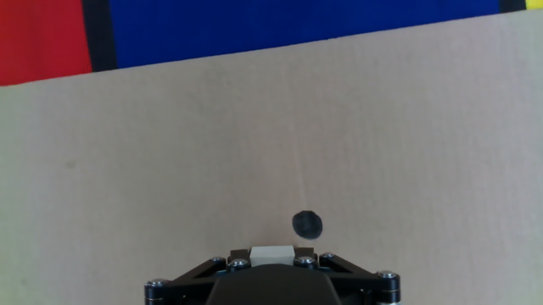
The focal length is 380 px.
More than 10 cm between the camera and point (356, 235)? Yep.
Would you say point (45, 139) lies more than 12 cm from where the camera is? Yep.
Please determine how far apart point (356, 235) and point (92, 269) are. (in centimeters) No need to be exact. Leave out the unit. 20
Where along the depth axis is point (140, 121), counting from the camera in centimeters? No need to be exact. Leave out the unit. 29
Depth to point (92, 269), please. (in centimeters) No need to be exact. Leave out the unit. 29
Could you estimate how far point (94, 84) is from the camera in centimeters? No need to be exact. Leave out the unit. 29
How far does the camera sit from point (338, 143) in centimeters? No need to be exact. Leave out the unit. 29
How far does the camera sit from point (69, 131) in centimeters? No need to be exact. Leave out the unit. 29
